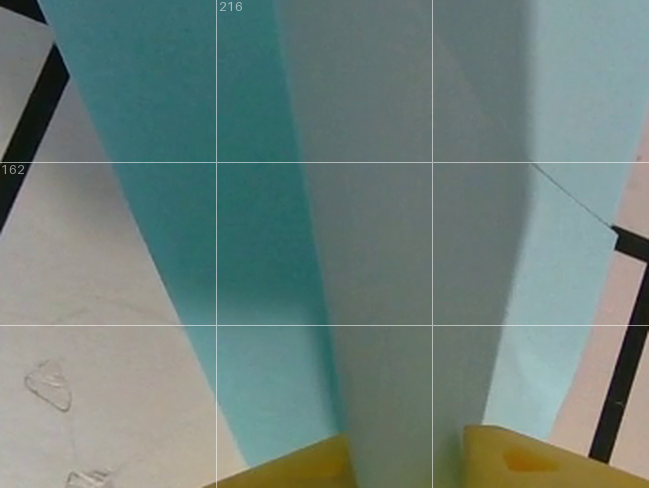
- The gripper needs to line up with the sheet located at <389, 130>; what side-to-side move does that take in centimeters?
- 0.5 centimetres to the left
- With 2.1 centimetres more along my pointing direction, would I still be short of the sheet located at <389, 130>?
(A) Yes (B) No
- A
